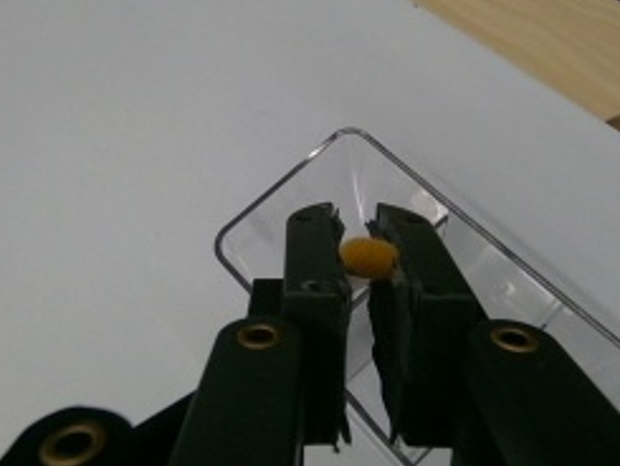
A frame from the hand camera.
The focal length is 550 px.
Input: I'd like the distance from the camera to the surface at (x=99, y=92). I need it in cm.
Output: The camera is 32.3 cm from the surface at (x=99, y=92).
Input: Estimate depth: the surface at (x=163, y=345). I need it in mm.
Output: Depth: 258 mm.
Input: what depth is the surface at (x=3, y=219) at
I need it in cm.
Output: I'd estimate 29.6 cm.
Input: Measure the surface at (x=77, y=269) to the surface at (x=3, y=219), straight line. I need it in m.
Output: Around 0.058 m.
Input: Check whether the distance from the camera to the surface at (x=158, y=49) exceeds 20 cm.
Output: Yes.
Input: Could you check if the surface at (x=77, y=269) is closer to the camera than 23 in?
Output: Yes.
